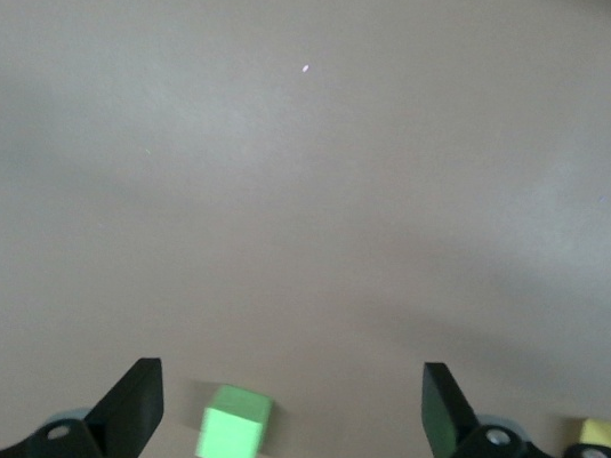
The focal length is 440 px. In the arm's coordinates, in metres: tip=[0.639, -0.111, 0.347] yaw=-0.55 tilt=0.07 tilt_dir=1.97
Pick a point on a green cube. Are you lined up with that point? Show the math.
Green cube: at (238, 412)
Spot straight below the gripper: (331, 258)
Gap right in the picture: about -0.104 m
Gap up in the picture: about -0.163 m
Picture right, in the arm's axes = (cos(yaw), sin(yaw)) = (cos(-0.55), sin(-0.55)) = (0.853, -0.523)
Picture up, in the arm's axes = (-sin(yaw), cos(yaw)) = (0.523, 0.853)
Move = gap right * picture right + gap up * picture up = -0.104 * (0.853, -0.523) + (-0.163) * (0.523, 0.853) = (-0.174, -0.085) m
Target = tip + move = (0.639, -0.111) + (-0.174, -0.085) = (0.465, -0.196) m
Distance to move = sqrt((-0.174)^2 + (-0.085)^2) = 0.194 m
Lined up (within 0.02 m)? 0.194 >= 0.02, so no
